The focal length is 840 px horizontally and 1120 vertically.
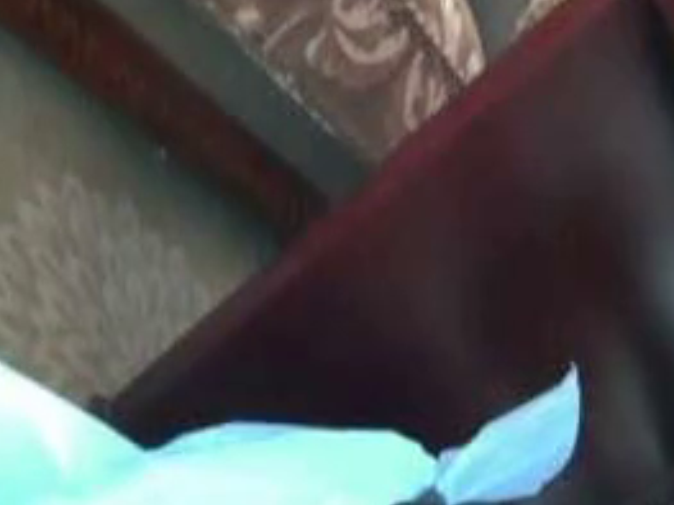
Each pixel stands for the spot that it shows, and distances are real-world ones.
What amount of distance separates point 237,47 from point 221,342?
0.354m

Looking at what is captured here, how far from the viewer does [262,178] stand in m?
1.227

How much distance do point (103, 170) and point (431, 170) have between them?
0.558 meters

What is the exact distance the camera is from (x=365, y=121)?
3.611ft

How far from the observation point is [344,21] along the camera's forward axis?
100.1cm

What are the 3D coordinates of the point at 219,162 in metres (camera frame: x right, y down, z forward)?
(-0.161, -0.093, 1.172)

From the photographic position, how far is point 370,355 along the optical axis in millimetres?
834

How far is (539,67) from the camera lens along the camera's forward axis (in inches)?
26.77

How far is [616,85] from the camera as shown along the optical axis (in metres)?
0.709

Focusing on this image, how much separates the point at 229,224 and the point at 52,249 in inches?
14.57

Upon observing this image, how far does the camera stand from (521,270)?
2.663 ft

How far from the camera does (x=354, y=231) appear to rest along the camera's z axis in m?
0.739

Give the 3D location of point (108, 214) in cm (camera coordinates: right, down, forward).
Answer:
(-29.1, -3.7, 109.7)

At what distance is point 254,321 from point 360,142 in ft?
1.285

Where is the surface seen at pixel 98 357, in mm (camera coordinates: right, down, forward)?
(-270, 90, 978)

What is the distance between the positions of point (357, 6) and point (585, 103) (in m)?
0.365

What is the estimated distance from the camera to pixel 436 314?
826 millimetres

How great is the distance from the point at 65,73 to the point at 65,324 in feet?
0.744
